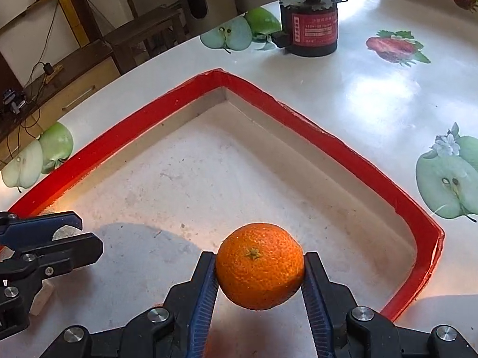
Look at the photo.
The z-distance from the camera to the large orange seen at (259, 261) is 4.2 inches.
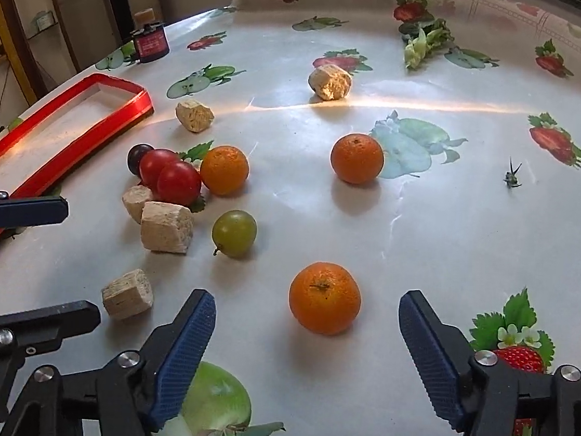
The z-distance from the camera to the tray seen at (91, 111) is 13.9 inches.
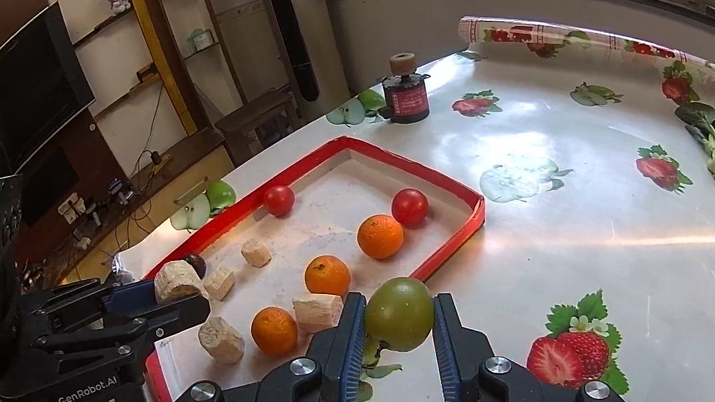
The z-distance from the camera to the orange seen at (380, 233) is 10.2 inches.
